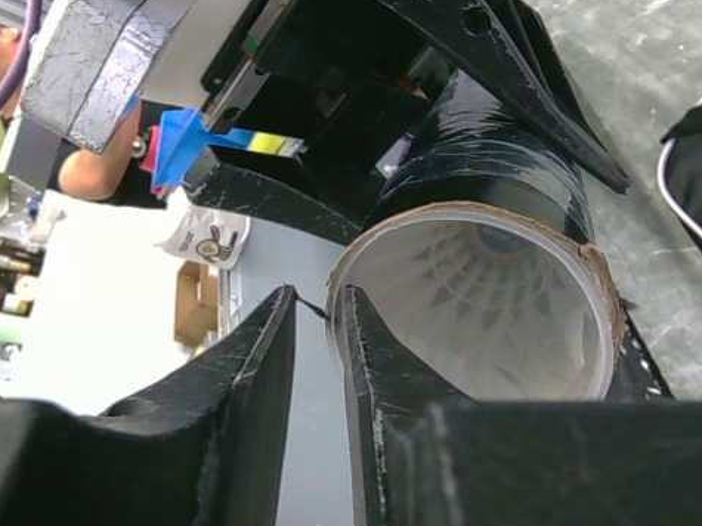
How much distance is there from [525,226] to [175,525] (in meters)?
0.092

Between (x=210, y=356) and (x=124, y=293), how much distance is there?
2715 mm

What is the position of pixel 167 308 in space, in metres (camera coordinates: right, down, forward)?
(-0.853, 0.208, 2.698)

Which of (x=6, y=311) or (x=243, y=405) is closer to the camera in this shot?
(x=243, y=405)

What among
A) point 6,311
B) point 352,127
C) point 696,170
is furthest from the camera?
point 6,311

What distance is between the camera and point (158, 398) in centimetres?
7.9

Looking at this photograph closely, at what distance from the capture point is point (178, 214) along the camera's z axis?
0.864 m

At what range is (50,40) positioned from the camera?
128 mm

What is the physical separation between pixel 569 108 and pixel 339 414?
1.456 ft

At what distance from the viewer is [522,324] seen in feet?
0.535

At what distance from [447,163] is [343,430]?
45.7 cm

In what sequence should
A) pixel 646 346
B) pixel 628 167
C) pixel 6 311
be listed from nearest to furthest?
1. pixel 646 346
2. pixel 628 167
3. pixel 6 311

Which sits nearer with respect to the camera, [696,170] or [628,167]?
[696,170]

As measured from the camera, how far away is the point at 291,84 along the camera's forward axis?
205mm

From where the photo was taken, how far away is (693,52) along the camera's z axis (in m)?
0.365

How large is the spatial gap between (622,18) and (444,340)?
366mm

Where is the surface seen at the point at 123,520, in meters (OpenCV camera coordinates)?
(-0.017, 0.019, 0.044)

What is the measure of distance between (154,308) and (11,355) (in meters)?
0.605

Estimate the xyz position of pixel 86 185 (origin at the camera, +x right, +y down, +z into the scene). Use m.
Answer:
(-0.573, -0.168, 1.233)

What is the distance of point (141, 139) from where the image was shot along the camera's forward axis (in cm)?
125.2

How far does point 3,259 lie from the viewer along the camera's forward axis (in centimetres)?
248.6

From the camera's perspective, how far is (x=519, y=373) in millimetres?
157
